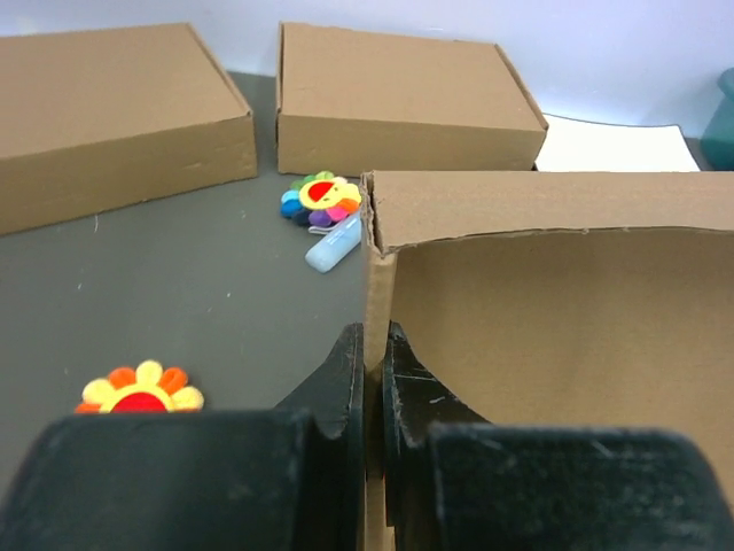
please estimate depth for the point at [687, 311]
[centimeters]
19cm

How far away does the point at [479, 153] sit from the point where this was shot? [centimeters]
44cm

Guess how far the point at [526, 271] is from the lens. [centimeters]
18cm

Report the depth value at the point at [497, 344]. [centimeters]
18cm

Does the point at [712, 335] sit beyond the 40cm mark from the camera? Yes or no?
No

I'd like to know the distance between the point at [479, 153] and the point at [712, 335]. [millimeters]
290mm

